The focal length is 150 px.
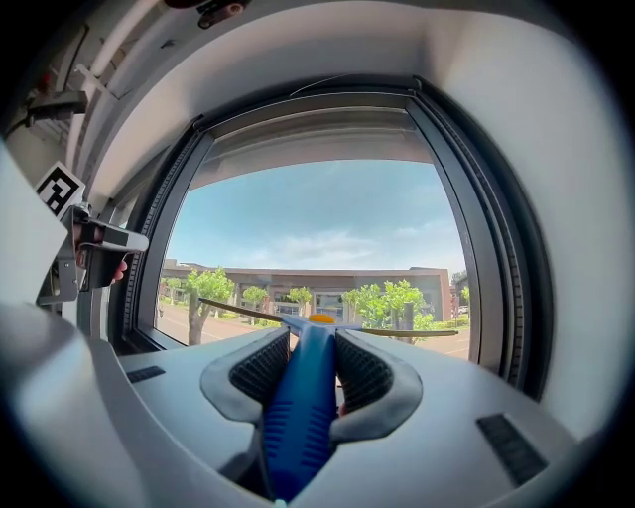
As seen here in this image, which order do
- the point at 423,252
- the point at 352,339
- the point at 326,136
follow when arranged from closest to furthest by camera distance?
the point at 352,339
the point at 423,252
the point at 326,136

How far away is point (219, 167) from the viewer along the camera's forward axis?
532mm

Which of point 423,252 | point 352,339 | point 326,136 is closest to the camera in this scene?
point 352,339

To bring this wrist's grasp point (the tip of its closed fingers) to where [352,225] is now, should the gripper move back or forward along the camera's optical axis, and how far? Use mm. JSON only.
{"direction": "forward", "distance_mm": 256}

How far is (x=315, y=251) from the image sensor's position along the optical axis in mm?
374

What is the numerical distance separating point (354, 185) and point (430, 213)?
213 mm

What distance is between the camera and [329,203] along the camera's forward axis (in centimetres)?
39.0

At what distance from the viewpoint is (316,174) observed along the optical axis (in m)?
0.42

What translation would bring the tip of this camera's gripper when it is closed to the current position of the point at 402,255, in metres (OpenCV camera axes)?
(0.217, -0.050, 0.214)

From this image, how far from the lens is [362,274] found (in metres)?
0.34

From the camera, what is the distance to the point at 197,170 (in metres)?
0.46

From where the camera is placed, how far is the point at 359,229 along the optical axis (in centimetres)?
35.6

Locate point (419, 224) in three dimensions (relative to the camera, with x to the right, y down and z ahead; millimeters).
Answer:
(261, -73, 319)

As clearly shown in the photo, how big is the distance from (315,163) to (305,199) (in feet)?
0.45

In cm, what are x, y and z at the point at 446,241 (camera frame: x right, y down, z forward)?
(33.2, -3.2, 29.6)

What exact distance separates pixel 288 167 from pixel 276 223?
0.20 metres

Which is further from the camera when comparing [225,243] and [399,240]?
[225,243]

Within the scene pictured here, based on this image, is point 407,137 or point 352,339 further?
point 407,137

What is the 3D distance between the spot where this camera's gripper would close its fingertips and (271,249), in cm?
32.5

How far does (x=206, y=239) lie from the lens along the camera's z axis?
1.530ft

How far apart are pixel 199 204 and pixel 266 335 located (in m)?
0.63

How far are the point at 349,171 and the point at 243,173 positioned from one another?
0.39 metres

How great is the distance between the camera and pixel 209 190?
0.51 meters

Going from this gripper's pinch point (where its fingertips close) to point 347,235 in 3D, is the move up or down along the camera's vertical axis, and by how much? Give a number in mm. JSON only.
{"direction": "up", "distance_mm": 99}

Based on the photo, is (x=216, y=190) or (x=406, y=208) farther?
(x=216, y=190)

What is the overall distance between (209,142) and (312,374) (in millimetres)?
804

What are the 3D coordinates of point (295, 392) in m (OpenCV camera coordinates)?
(-0.010, 0.075, 0.063)
